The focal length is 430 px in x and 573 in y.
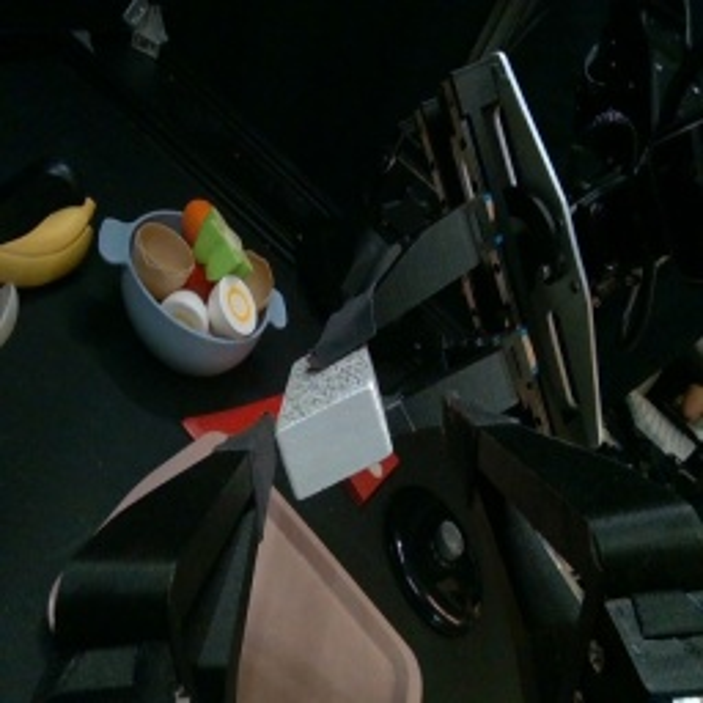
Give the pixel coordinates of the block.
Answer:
(336, 418)

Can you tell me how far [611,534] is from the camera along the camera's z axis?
7.2 centimetres

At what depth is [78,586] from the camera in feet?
0.228

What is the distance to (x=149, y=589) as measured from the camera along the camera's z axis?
0.228 feet

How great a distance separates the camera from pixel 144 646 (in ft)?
0.226

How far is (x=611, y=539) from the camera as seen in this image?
71 mm

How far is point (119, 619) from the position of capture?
68mm
